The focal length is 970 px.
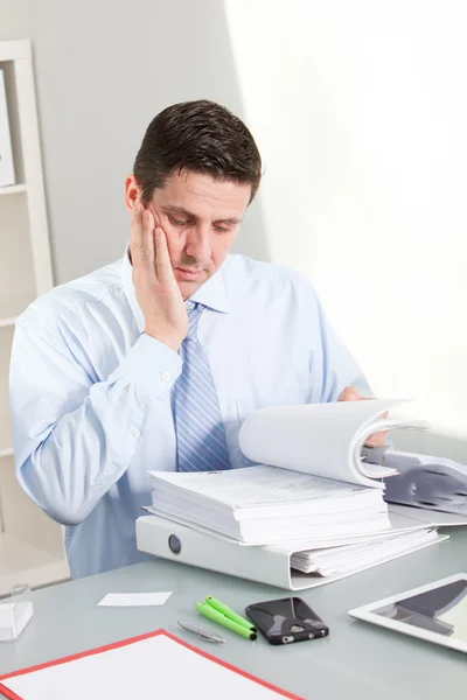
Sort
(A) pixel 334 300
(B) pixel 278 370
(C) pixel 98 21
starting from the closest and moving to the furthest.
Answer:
(B) pixel 278 370 < (A) pixel 334 300 < (C) pixel 98 21

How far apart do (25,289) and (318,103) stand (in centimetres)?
161

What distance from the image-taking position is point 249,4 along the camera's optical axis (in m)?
2.43

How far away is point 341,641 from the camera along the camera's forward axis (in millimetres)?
1101

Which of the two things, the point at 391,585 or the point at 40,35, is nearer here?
the point at 391,585

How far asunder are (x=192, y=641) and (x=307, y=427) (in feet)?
1.49

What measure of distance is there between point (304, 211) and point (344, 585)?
1.26m

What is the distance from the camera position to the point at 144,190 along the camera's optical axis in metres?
1.74

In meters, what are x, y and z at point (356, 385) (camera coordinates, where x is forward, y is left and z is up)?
(1.99, -0.25, -0.07)

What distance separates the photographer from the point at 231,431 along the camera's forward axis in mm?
1822

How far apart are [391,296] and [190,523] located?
36.4 inches

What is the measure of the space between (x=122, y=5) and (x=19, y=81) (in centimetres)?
63

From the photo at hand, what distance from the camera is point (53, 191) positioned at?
11.2 ft

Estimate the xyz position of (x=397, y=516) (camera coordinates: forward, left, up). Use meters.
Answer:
(1.52, -0.26, -0.26)

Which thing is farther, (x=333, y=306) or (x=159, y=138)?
(x=333, y=306)

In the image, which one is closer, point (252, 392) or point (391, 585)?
point (391, 585)

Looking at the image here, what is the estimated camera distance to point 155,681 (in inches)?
39.6

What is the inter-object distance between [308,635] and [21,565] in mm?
2422

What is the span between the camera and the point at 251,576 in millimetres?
1290

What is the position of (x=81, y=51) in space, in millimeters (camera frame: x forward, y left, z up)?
(3102, 488, 956)

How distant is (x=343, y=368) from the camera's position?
6.66ft

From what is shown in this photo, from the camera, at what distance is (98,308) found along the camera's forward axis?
1.85 m

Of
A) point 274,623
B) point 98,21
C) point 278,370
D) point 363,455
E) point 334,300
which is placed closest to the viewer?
point 274,623
